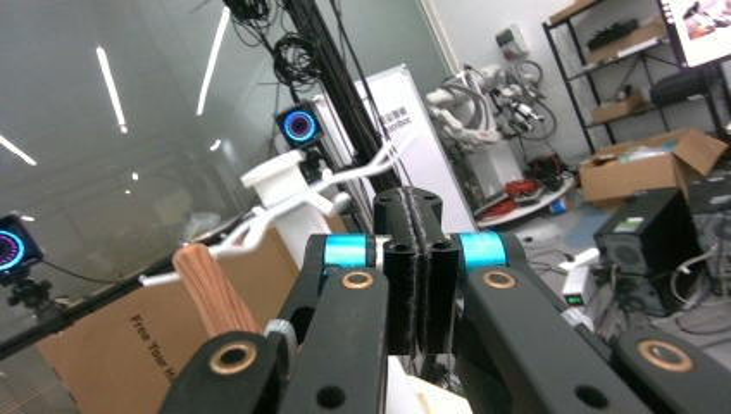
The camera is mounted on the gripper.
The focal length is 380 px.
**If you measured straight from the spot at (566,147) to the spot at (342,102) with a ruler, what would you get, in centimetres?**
245.9

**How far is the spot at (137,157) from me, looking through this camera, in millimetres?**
2490

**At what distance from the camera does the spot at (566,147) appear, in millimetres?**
3111

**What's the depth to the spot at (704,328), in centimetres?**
126.5

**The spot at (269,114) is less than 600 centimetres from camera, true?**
yes

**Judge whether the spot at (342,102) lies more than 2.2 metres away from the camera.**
no

